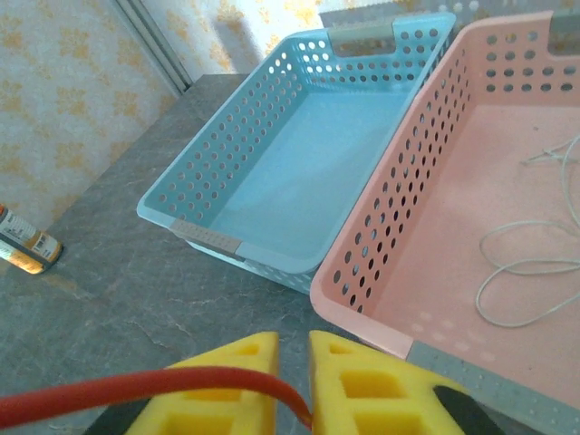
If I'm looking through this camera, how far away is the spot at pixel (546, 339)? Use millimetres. Roughly 212 millimetres from the viewpoint.
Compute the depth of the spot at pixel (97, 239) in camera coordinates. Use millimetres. That's 476 millimetres.
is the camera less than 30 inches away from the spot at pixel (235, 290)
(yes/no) Yes
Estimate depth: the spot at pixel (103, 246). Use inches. I'd estimate 18.1 inches.
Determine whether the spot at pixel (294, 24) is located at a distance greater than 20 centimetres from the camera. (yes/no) Yes
